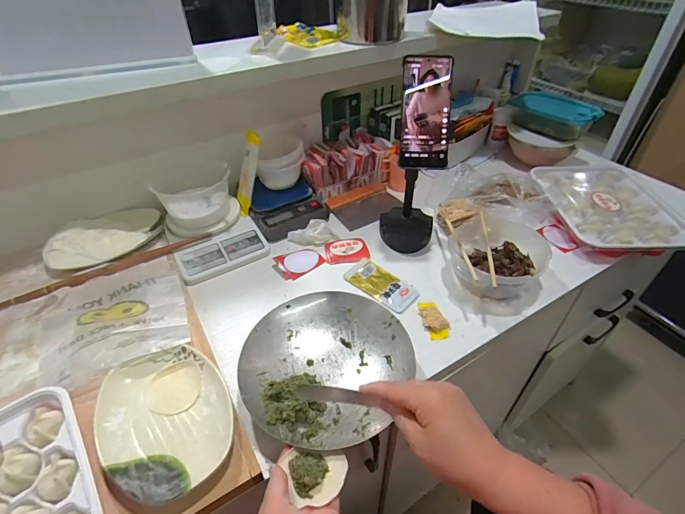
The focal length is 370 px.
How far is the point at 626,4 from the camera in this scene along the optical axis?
4.208 ft

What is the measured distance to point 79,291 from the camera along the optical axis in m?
0.593

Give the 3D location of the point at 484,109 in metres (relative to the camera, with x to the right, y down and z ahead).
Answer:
(0.349, -0.363, 0.917)

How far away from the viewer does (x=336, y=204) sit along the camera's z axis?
800 millimetres

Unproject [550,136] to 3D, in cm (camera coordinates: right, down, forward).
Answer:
(46.6, -27.0, 83.5)

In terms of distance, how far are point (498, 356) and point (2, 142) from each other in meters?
1.081

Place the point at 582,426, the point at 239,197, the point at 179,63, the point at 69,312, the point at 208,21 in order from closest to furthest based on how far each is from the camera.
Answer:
the point at 69,312 < the point at 179,63 < the point at 239,197 < the point at 582,426 < the point at 208,21

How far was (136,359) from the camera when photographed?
48.5 cm

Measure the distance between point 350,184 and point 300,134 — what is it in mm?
153

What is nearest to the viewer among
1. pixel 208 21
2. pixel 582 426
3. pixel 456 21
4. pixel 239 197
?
pixel 239 197

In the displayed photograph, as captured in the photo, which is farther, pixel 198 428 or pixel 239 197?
pixel 239 197

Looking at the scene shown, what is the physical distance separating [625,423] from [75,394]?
1674 millimetres

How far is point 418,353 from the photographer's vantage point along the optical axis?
0.540 meters

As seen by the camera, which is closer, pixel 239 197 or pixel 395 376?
pixel 395 376

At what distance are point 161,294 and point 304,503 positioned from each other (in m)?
0.386

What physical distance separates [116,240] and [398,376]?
21.68 inches

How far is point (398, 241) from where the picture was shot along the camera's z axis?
0.699m

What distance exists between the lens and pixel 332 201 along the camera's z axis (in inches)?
31.75

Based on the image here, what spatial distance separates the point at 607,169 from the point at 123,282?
1.008 m

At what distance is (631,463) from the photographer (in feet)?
4.265

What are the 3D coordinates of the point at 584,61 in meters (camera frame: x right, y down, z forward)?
(1.119, -0.903, 1.721)

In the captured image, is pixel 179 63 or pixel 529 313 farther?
pixel 179 63

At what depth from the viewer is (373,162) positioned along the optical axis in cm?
84.0
